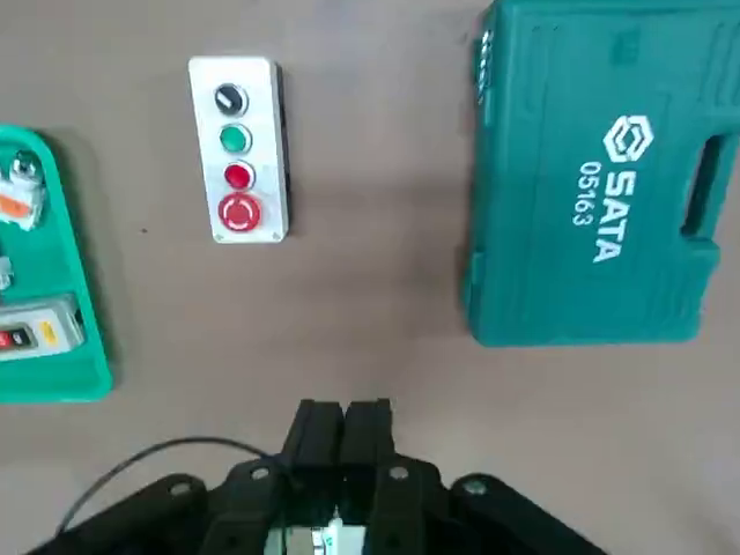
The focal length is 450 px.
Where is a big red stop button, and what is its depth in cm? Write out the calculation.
Location: (239, 213)
Edges: (219, 212), (261, 212)
Span in pixels = 261 - 219 = 42 px
Physical span: about 3.9 cm
Depth = focal length * physical span / span in pixels = 450 * 3.9 / 42 = 41.8 cm
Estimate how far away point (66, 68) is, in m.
0.45
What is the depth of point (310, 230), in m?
0.52
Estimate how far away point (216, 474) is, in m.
0.65
